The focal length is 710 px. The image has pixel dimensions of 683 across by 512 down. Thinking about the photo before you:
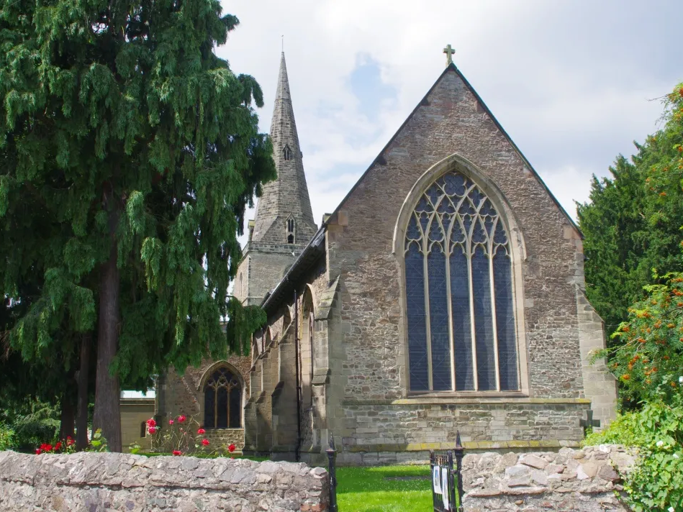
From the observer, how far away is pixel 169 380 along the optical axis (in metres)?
30.0

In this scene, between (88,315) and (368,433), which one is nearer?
(88,315)

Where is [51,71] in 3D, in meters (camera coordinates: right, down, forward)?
(-5.44, -3.47, 13.29)

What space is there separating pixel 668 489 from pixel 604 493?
0.74 metres

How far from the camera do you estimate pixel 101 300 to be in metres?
14.4

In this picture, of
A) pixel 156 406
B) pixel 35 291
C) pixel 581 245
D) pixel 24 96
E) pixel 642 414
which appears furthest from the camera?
pixel 156 406

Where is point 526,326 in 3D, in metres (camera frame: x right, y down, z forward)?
(4.99, 1.91, 19.32)

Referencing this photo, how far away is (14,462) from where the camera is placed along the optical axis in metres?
9.87

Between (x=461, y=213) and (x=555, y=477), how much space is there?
12334mm

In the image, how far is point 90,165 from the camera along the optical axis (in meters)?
14.3

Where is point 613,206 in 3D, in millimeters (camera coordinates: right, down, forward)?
(10290, -1865, 27118)

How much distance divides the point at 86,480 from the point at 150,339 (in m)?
5.54

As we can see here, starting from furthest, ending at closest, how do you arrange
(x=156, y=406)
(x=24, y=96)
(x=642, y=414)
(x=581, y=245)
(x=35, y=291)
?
(x=156, y=406) > (x=581, y=245) > (x=35, y=291) > (x=24, y=96) > (x=642, y=414)

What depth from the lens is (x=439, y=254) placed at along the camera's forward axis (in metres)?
19.5

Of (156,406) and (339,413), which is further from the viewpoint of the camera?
(156,406)

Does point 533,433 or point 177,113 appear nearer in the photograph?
point 177,113

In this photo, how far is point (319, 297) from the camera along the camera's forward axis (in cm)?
1999

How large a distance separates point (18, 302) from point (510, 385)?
1259 cm

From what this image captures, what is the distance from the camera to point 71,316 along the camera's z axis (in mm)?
13491

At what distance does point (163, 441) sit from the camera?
25574mm

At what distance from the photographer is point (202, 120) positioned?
45.5 ft

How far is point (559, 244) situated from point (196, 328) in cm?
1110

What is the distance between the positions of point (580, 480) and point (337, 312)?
34.0ft
